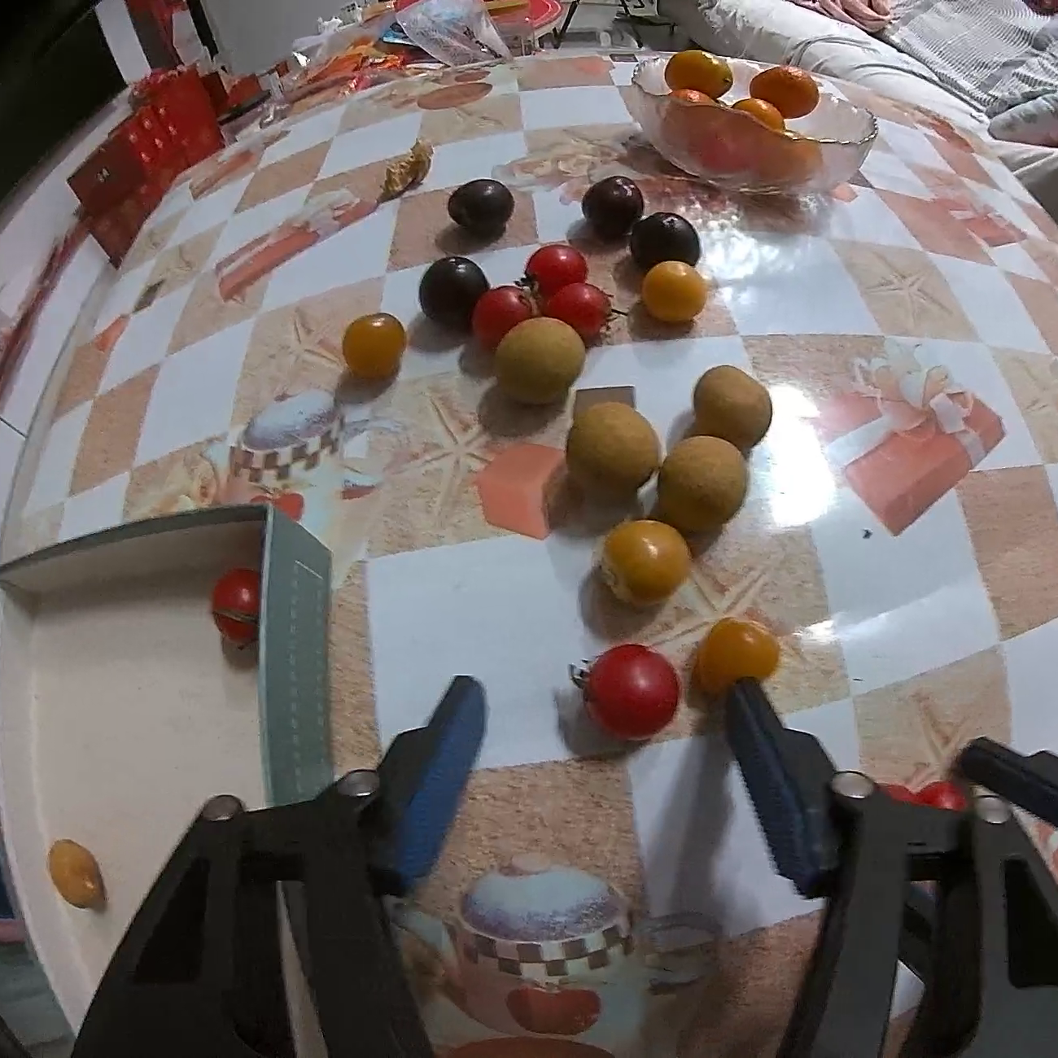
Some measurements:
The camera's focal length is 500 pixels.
Q: To get the yellow tomato at (x=736, y=653) sliding toward the red trio, which side of it do I hit, right or left, camera view?
A: right
Q: If sunlight bounced off a mirror at the yellow tomato at (x=736, y=653) and landed on the red trio, which way in the frame would the reflected light travel, left or right?
A: left
Q: If the photo were read like a map with north at the top, which of the red trio or the red tomato at (x=631, y=691) would be further south?
A: the red tomato
